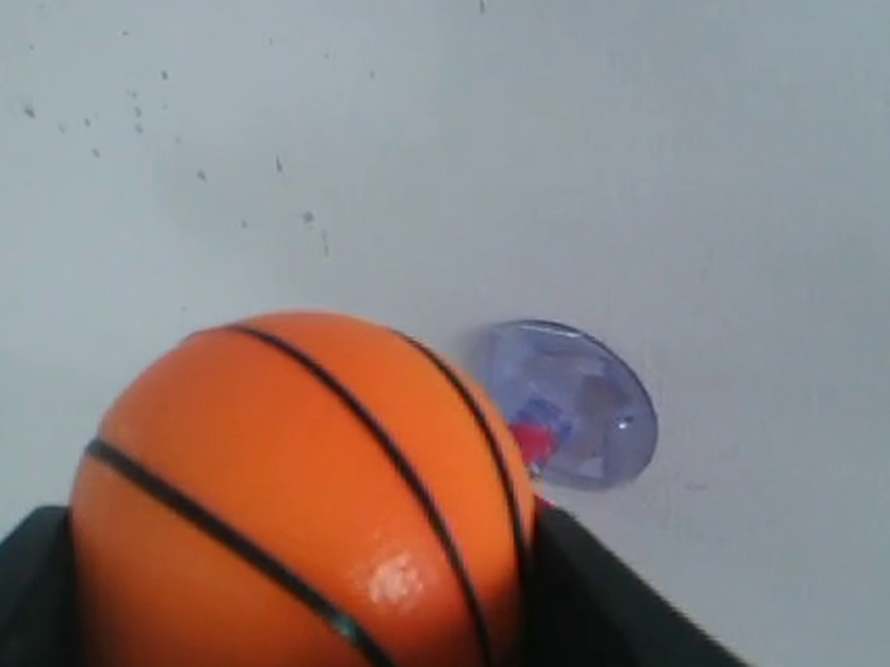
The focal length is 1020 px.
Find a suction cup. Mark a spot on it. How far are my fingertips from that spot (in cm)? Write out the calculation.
Where the fingertips would meet: at (298, 579), depth ≈ 12.0 cm
Suction cup: at (566, 402), depth ≈ 21.9 cm
Ahead = object depth − fingertip depth = 21.9 − 12.0 = 9.9 cm
Right of the fingertips ≈ 5.7 cm
Down from the fingertips ≈ -1.2 cm
Total distance = √(ahead² + right² + down²) = √(9.9² + 5.7² + (-1.2)²) = 11.5 cm
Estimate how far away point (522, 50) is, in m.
0.190
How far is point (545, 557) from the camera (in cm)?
10.6
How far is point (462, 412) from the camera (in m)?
0.111
